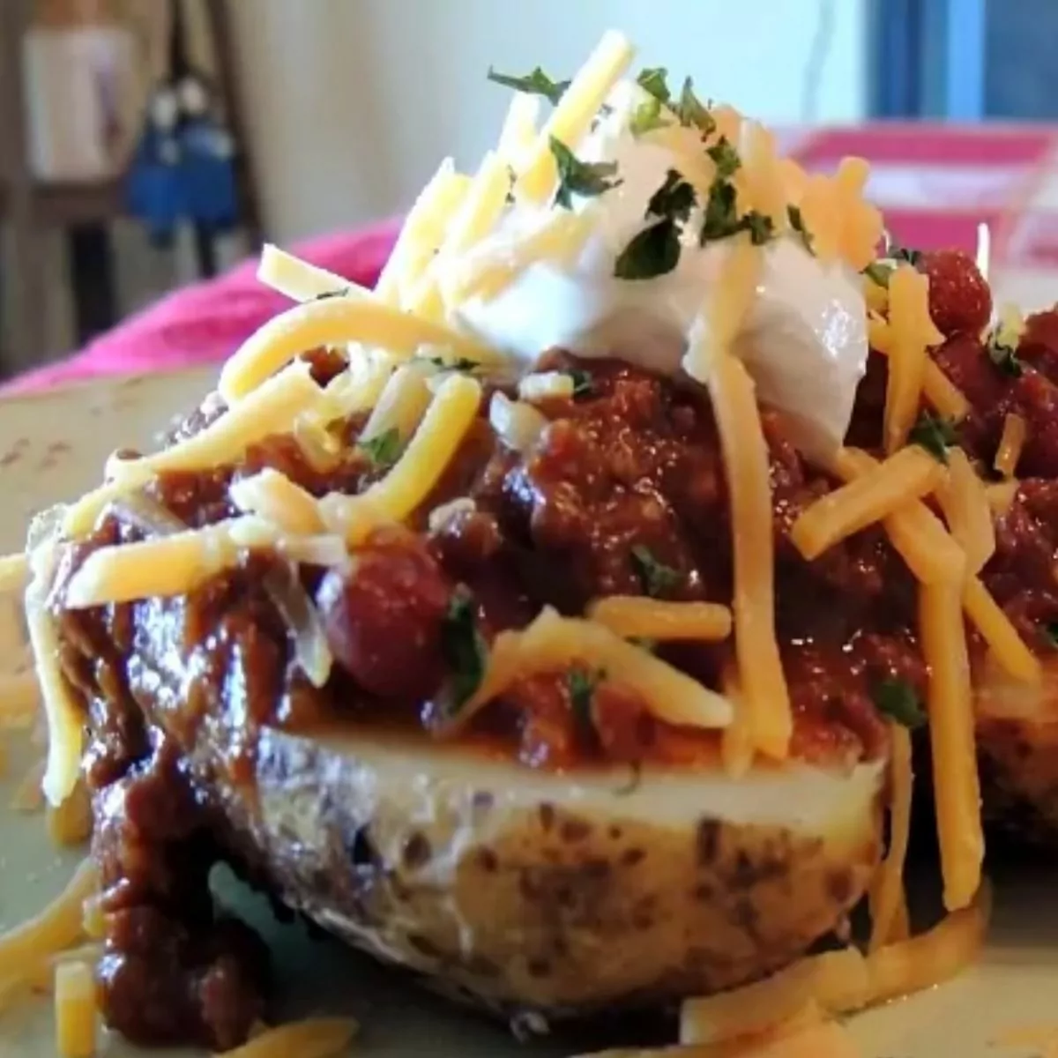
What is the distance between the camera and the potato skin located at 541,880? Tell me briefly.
Maybe 11.8 in.
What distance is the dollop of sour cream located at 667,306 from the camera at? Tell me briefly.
That's 12.8 in.
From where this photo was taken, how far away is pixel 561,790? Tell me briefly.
Around 11.7 in.
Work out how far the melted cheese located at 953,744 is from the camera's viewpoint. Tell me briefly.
Approximately 12.6 in.
